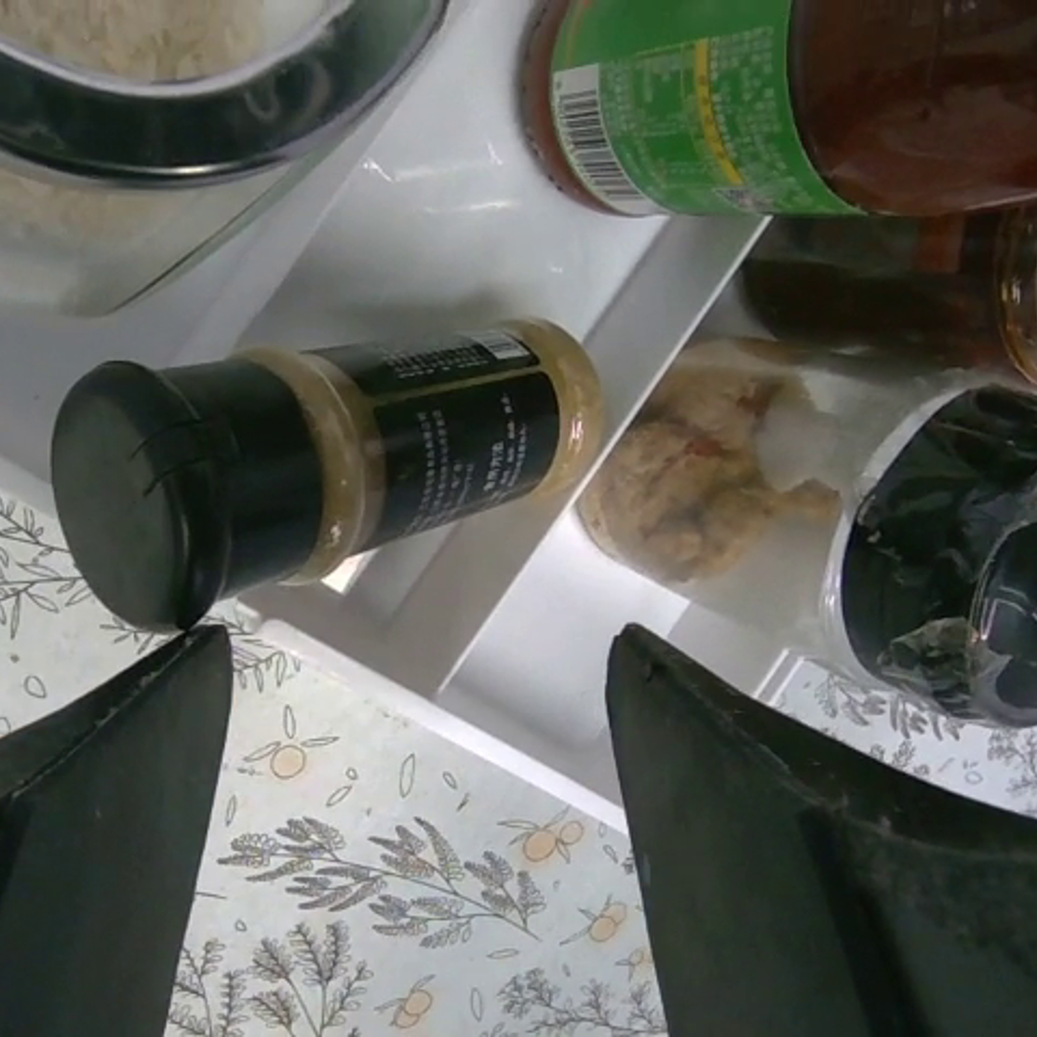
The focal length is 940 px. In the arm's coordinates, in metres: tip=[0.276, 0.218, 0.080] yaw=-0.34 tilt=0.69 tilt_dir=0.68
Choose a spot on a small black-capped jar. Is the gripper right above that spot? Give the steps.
Small black-capped jar: pixel (260, 463)
Spot straight below the gripper: (287, 518)
Offset right in the image ≈ -0.023 m
Offset up in the image ≈ 0.031 m
Image right, in the arm's axes = (cos(yaw), sin(yaw)) = (cos(-0.34), sin(-0.34)) = (0.943, -0.333)
Image up, in the arm's axes = (-sin(yaw), cos(yaw)) = (0.333, 0.943)
Move = offset right · image right + offset up · image up = -0.023 · (0.943, -0.333) + 0.031 · (0.333, 0.943) = (-0.011, 0.037) m
Target = tip + move = (0.276, 0.218) + (-0.011, 0.037) = (0.265, 0.255) m
Length of the move = √((-0.011)² + 0.037²) = 0.039 m
Lined up (within 0.02 m)? 0.039 ≥ 0.02, so no
